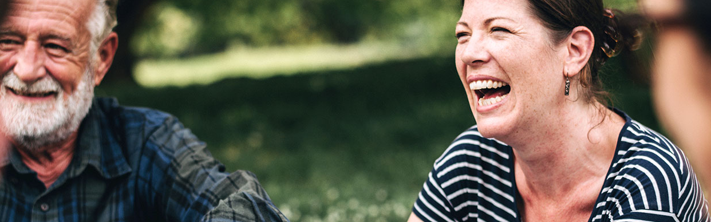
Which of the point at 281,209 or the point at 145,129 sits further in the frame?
the point at 281,209

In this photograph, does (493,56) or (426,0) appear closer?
(493,56)

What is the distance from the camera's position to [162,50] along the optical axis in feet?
153

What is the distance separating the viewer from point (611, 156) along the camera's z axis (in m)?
2.57

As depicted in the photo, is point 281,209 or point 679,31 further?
point 281,209

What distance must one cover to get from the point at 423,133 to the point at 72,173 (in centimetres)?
659

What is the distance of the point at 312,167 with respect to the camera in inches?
309

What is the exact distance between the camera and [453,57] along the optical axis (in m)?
18.8

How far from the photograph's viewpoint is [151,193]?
295cm

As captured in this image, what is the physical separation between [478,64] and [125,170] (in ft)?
4.47

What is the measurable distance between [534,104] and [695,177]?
551 mm

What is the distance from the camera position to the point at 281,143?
9.06 meters

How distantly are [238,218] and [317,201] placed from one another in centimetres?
364

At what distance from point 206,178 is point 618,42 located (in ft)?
4.91

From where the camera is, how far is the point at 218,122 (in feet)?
33.7

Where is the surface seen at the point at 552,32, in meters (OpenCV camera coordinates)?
(0.63, -0.25, 2.48)

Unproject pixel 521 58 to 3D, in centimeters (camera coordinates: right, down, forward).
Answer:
(53, -17, 248)

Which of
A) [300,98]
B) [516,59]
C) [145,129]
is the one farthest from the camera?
[300,98]

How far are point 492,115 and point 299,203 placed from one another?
146 inches

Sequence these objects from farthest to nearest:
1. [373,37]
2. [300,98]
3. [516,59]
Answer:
[373,37] > [300,98] > [516,59]

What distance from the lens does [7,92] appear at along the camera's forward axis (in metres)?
2.88

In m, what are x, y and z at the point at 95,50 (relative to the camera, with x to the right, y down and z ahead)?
(-1.02, -0.24, 3.09)

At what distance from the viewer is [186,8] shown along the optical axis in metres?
20.4
